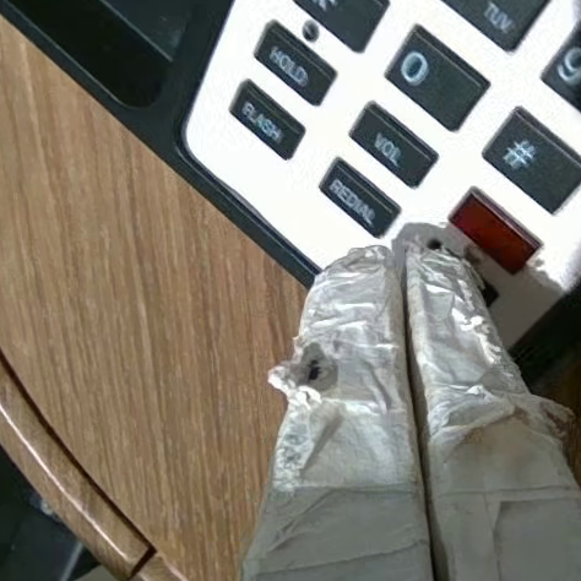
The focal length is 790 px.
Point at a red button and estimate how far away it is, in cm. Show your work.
Position in the image: (494, 231)
Opposite edges: (462, 204), (525, 261)
Span in pixels = √((525 - 462)² + (261 - 204)²) = 85 px
Actual span ≈ 1.4 cm
Depth = focal length × actual span / span in pixels = 790 × 1.4 / 85 = 13.0 cm
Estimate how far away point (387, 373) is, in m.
0.100
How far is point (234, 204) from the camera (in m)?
0.153
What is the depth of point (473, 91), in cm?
11.9
